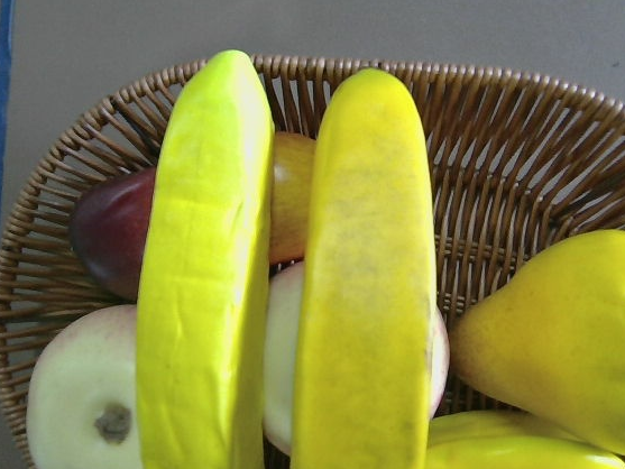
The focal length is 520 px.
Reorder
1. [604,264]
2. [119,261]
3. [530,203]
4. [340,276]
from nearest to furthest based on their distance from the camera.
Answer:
[340,276] → [604,264] → [119,261] → [530,203]

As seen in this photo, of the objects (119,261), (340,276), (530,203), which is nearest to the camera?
(340,276)

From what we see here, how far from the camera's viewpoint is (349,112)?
16.5cm

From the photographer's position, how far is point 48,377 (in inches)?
7.41

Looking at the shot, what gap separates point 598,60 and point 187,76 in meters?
0.176

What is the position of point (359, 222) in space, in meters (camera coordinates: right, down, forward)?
(0.014, -0.003, 0.149)

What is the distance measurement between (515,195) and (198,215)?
0.143 metres

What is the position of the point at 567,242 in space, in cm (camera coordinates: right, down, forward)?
(9.1, 0.3, 18.9)

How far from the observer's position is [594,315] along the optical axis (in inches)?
6.50

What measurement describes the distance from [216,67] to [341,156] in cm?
5.3

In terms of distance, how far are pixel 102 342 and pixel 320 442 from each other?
0.313 feet

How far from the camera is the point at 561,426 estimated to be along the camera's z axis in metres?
0.184

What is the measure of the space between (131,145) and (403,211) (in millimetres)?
140

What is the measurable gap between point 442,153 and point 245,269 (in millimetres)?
115

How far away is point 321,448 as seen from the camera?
138 mm

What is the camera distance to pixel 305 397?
140 mm

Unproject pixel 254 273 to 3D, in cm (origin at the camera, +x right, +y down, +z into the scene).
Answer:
(-1.8, 1.2, 15.8)

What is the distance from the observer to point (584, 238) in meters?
0.186

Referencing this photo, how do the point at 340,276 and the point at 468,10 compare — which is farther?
the point at 468,10

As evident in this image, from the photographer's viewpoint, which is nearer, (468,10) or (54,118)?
(468,10)

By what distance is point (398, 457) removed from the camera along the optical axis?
0.450 feet

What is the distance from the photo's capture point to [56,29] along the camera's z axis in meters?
0.262

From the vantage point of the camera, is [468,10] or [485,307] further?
[468,10]
